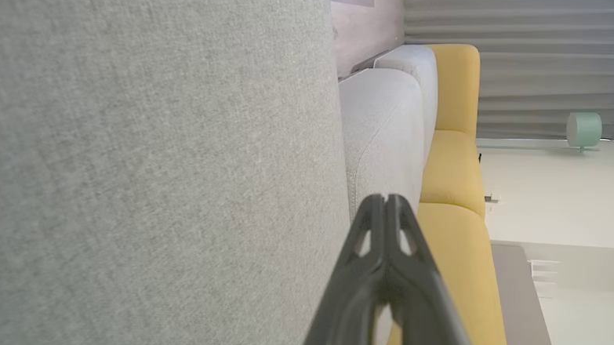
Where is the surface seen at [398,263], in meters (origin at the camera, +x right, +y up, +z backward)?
(0.018, -0.018, -0.074)

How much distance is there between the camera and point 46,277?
11.8 centimetres

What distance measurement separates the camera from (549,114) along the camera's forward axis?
3228 millimetres

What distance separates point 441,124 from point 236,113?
2.737 metres

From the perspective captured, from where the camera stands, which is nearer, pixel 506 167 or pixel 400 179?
pixel 400 179

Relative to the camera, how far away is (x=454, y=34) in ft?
10.778

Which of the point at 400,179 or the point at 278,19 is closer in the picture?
the point at 278,19

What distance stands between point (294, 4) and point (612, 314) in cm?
216.6

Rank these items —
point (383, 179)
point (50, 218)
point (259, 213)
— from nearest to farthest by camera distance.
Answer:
point (50, 218) → point (259, 213) → point (383, 179)

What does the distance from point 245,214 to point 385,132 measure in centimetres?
65.5

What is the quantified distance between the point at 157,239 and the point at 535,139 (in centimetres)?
389.5

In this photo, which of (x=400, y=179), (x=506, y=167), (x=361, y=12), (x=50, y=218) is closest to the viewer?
(x=50, y=218)

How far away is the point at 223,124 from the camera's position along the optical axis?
186mm

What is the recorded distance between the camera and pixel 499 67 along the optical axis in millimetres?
3243

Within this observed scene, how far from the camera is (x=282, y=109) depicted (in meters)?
0.240

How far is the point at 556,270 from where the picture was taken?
1798 millimetres

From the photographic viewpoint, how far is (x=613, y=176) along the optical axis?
95.18 inches

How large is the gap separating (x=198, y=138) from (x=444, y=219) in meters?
1.534

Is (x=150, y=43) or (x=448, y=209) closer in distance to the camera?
(x=150, y=43)

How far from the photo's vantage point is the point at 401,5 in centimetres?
312.8

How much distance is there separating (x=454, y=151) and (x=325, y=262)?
2.167 metres

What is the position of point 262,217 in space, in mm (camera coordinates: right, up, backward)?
(-24, -25, -220)

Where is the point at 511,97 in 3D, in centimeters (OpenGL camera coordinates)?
(189.1, 70.7, -329.7)
